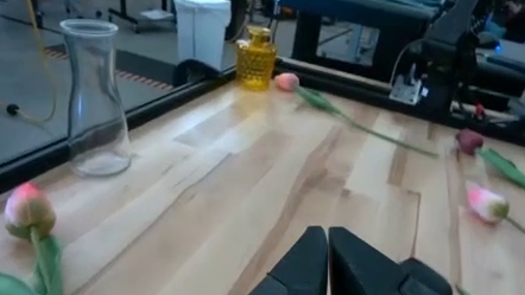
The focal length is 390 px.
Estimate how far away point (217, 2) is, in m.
3.058
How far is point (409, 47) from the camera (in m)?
0.984
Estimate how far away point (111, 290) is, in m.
0.271
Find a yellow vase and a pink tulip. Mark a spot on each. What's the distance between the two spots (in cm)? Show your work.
Yellow vase: at (257, 51), depth ≈ 65.6 cm
Pink tulip: at (30, 213), depth ≈ 28.7 cm
Gap in the image plane ≈ 27.6 cm
Depth gap = 65.6 - 28.7 = 36.9 cm
Straight-line distance = √(gap in the image plane² + depth gap²) = √(27.6² + 36.9²) = 46.1 cm
